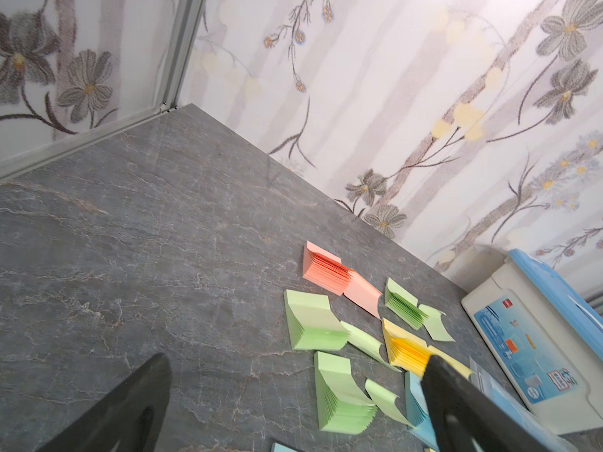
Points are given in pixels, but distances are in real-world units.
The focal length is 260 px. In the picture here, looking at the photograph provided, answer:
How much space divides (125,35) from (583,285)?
3.966 feet

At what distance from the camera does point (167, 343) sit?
0.818 feet

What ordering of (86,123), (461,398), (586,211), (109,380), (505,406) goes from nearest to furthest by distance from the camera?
(461,398) < (109,380) < (86,123) < (505,406) < (586,211)

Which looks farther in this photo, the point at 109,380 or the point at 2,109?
the point at 2,109

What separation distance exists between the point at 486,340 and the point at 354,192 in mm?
449

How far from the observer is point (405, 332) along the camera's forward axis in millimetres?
473

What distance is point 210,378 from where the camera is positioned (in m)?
0.252

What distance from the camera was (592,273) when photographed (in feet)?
2.425

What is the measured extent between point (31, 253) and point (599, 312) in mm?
1199

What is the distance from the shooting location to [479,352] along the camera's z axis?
58.9 cm

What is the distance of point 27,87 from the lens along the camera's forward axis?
0.291 m

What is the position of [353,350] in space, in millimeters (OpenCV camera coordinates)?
(76, 170, 386)

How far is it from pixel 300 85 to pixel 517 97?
448mm

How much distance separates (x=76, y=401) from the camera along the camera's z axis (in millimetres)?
191

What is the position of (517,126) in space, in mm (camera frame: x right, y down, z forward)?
(466, -201, 576)

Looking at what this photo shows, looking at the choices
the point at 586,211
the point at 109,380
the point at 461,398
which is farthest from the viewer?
the point at 586,211

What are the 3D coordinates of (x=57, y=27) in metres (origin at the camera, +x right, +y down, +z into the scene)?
(-0.289, -0.220, 0.294)

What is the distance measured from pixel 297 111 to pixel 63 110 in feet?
1.367

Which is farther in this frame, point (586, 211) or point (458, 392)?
point (586, 211)

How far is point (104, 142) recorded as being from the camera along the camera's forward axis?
0.363 metres

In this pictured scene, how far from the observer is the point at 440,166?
2.070 ft

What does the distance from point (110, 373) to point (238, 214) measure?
25.9 centimetres

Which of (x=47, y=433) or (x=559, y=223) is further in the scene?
(x=559, y=223)
